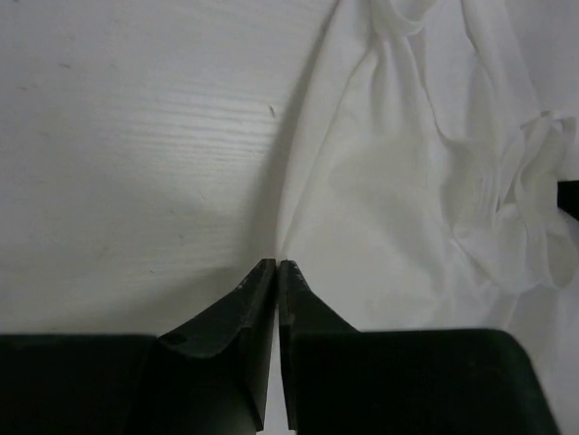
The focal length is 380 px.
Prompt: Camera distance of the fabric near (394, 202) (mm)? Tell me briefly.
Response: In this image, the depth of the fabric near (394, 202) is roughly 198 millimeters.

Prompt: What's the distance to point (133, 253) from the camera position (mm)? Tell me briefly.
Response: Seen from the camera, point (133, 253) lies at a depth of 149 millimeters.

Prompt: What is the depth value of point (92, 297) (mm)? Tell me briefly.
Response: The distance between the lens and point (92, 297) is 142 millimeters.

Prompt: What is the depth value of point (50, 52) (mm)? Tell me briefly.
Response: Measured from the camera, point (50, 52) is 135 millimeters away.

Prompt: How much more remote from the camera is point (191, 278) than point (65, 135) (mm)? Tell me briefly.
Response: The range offset of point (191, 278) beyond point (65, 135) is 22 millimeters.

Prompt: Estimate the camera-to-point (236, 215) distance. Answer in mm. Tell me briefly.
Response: In camera coordinates, point (236, 215) has a depth of 168 millimeters.

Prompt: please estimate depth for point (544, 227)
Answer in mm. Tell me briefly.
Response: Point (544, 227) is at a depth of 265 millimeters.

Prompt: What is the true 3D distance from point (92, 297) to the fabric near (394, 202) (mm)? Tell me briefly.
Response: distance from point (92, 297) to the fabric near (394, 202) is roughly 145 millimeters

